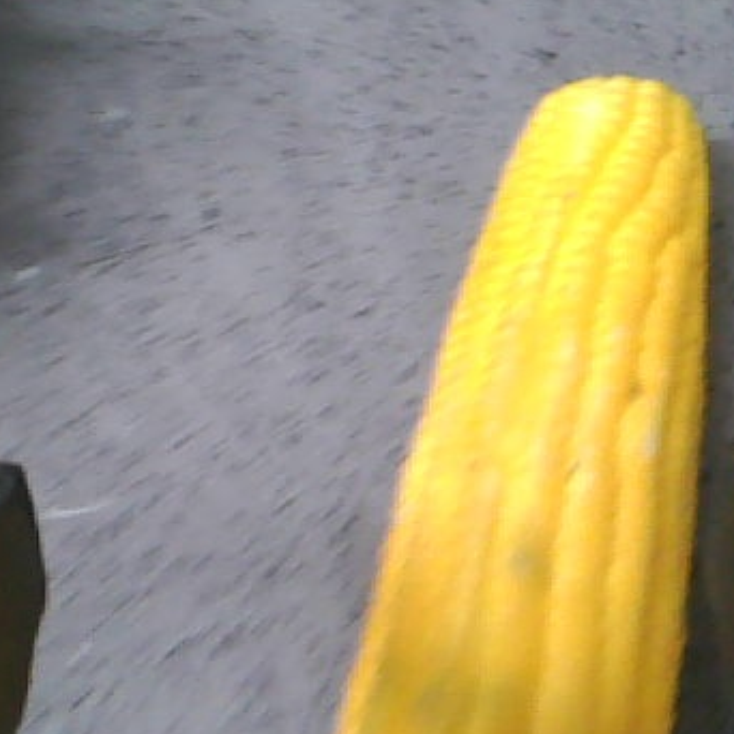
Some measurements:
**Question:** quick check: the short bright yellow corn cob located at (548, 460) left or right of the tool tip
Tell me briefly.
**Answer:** Confirmed: right.

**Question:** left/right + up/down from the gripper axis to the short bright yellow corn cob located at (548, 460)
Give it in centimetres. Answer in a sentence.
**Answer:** It's 3.1 cm to the right and 2.3 cm down.

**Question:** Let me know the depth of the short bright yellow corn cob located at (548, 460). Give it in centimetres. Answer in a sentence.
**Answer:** I'd estimate 17.3 cm.

